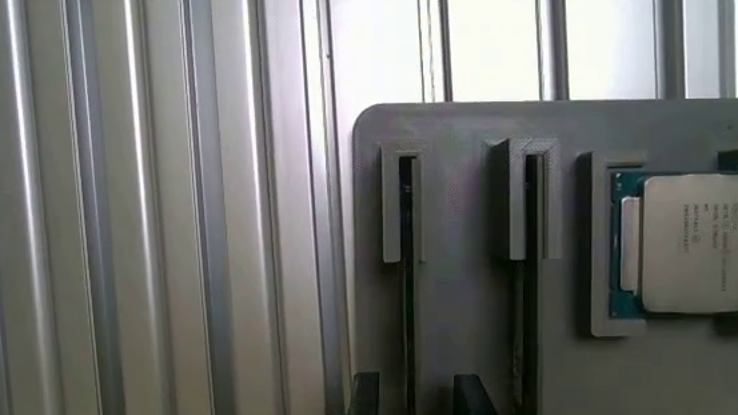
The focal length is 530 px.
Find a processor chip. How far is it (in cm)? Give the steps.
Location: (703, 218)
Endpoints: (701, 312), (705, 173)
Size in the image = sqrt((705 - 701)^2 + (312 - 173)^2) = 139 px
Actual size ≈ 4.3 cm
Depth = focal length * actual size / size in the image = 530 * 4.3 / 139 = 16.4 cm
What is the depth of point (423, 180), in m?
0.173
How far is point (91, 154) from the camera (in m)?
0.184
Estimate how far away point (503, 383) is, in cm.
17.5
